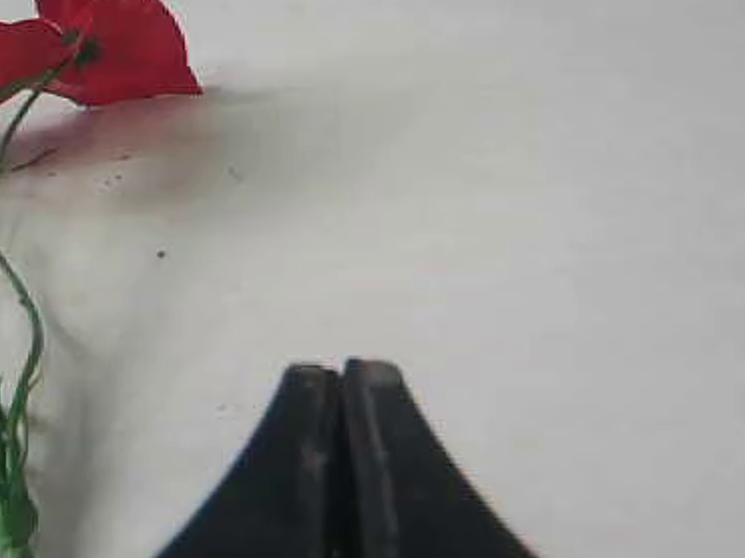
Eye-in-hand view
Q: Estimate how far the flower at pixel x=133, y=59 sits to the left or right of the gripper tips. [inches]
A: 4.3 inches to the left
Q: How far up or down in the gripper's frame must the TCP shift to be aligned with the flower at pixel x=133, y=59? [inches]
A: 2.2 inches down
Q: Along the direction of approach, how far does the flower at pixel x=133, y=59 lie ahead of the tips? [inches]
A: 16.4 inches
